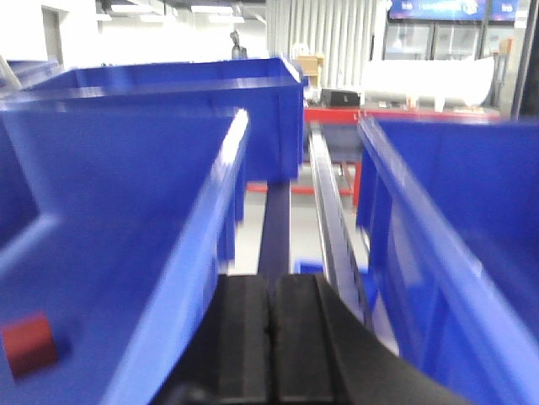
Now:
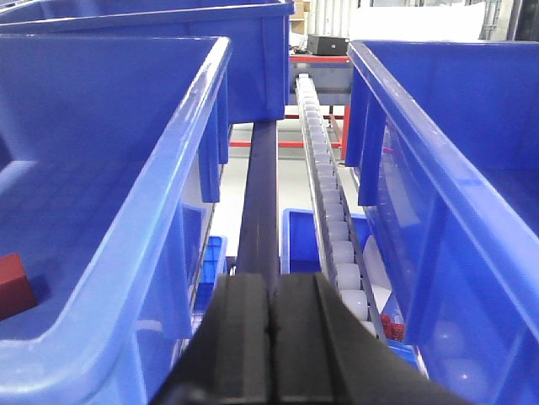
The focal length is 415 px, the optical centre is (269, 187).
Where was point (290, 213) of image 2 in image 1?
[302, 266]
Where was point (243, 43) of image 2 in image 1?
[261, 113]
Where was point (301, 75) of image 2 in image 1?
[314, 134]
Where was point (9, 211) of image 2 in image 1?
[36, 269]
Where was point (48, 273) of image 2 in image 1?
[71, 332]
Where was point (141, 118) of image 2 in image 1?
[164, 182]
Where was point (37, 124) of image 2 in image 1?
[67, 185]
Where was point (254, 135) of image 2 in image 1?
[268, 197]
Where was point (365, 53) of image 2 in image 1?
[373, 133]
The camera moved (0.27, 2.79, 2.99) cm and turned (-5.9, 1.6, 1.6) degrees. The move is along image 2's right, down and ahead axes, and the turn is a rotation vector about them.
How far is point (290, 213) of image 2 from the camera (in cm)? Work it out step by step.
Same point in image 1: (302, 266)
Lens distortion: small
With the camera's turn undone = (302, 266) rotated by (5.9, -1.6, -1.6) degrees = (292, 222)
Shift in y = 222 - 213 = 9 px, too small to triangulate
Estimated depth: about 121.6 cm
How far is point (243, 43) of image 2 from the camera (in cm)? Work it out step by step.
Same point in image 1: (261, 113)
Lens distortion: small
With the camera's turn undone = (261, 113) rotated by (5.9, -1.6, -1.6) degrees = (246, 68)
Shift in y = 68 - 43 = 25 px
Pixels from centre = 68 - 187 = -119 px
Depth = (focal length * move down - pixels from centre * move ahead) / shift = (415 * 2.79 - (-119) * 2.99) / 25 = (1157.85 - (-355.81)) / 25 = 1513.66 / 25 = 60.5 cm
